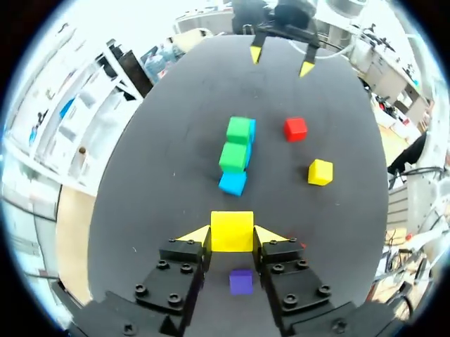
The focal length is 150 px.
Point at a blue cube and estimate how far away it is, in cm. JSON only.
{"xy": [232, 182], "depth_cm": 20.7}
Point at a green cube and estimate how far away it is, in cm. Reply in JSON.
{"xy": [233, 156], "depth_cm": 18.7}
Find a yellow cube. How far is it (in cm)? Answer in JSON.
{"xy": [232, 227], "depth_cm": 10.1}
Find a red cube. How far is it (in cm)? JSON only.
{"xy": [296, 130], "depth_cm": 22.3}
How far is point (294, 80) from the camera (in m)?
0.309
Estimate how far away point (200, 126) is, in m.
0.286
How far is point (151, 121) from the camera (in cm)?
31.4
